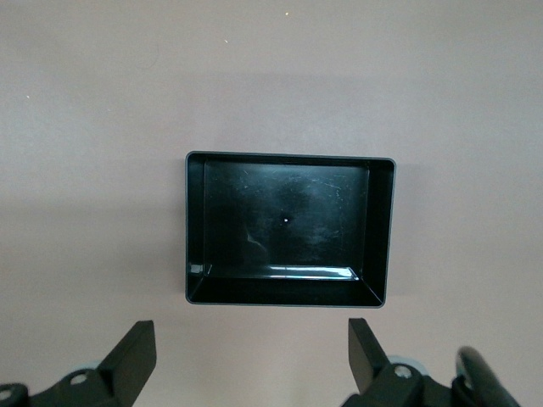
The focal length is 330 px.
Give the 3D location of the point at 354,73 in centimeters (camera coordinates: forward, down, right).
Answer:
(57.9, -23.3, 14.3)

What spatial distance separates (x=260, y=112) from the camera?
58.5 cm

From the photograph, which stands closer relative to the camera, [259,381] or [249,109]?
[249,109]

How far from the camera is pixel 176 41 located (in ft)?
1.864

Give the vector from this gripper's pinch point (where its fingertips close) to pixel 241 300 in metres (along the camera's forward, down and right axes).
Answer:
(0.349, 0.090, -0.040)

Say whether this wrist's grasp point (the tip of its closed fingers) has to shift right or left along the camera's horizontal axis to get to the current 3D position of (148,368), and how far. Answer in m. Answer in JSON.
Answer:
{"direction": "left", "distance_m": 0.043}

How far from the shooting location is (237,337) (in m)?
0.632

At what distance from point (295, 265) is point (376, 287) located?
0.476 feet

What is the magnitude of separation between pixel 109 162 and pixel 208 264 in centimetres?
25.7

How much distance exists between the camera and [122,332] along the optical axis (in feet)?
2.055

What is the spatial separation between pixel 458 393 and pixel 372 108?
1.825 feet

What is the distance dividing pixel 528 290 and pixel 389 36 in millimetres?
549

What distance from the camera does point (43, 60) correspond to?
56.8cm

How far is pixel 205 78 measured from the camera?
576mm

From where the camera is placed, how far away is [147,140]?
0.587 m

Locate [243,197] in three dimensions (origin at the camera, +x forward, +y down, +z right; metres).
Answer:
(0.589, -0.014, -0.055)

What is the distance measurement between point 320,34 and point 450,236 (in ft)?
1.450

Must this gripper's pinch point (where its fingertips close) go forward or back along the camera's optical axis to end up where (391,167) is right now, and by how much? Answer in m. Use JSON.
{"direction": "forward", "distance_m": 0.352}

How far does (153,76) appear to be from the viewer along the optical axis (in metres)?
0.575

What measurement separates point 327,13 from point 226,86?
21.5 centimetres

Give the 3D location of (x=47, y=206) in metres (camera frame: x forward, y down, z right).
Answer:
(0.597, 0.003, -0.414)

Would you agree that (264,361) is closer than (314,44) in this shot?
No

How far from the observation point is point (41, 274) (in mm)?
611

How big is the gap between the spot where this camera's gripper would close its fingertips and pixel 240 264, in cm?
44.4
